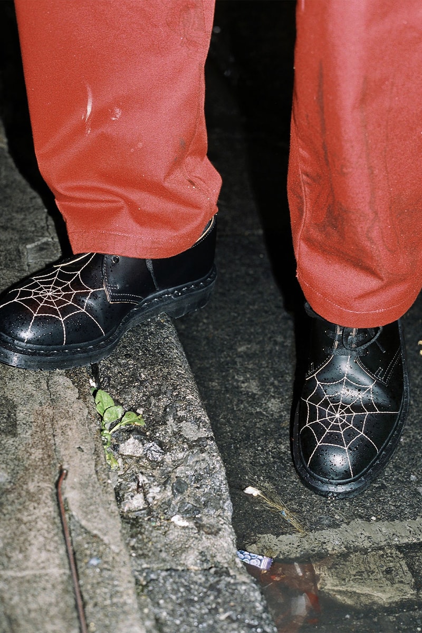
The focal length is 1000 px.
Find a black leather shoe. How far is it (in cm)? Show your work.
Location: (348, 406)
Endpoints: (333, 496), (364, 328)
Apparent size = √((364 − 333)² + (496 − 328)²) = 171 px
Actual size ≈ 17.0 cm
Depth = focal length × actual size / apparent size = 1000 × 17.0 / 171 = 99.4 cm
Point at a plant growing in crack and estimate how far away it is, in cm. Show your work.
Location: (113, 419)
Endpoints: (105, 391), (117, 467)
Apparent size = √((117 − 105)² + (467 − 391)²) = 77 px
Actual size ≈ 7.5 cm
Depth = focal length × actual size / apparent size = 1000 × 7.5 / 77 = 97.4 cm
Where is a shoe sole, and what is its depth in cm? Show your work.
Location: (371, 471)
Endpoints: (315, 491), (409, 389)
Apparent size = √((409 − 315)² + (491 − 389)²) = 139 px
Actual size ≈ 13.7 cm
Depth = focal length × actual size / apparent size = 1000 × 13.7 / 139 = 98.6 cm
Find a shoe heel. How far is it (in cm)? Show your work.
Location: (191, 299)
Endpoints: (168, 315), (214, 283)
Apparent size = √((214 − 168)² + (315 − 283)²) = 56 px
Actual size ≈ 6.3 cm
Depth = focal length × actual size / apparent size = 1000 × 6.3 / 56 = 112.5 cm
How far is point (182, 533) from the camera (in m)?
0.888
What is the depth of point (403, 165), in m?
0.864
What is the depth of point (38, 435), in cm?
93.1
